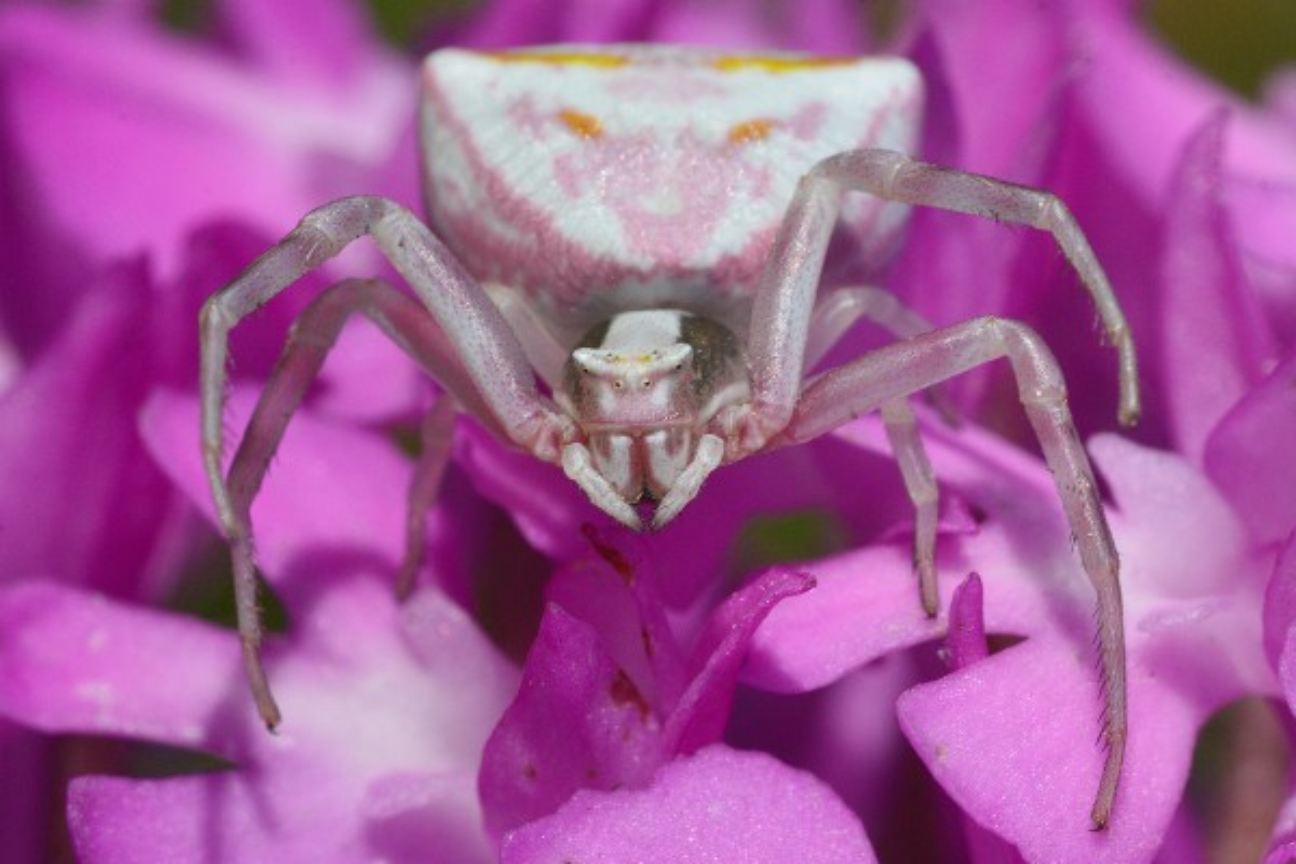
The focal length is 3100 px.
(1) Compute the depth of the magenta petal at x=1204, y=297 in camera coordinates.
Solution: I'd estimate 4.8cm.
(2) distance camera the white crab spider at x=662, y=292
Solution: I'd say 4.8cm.
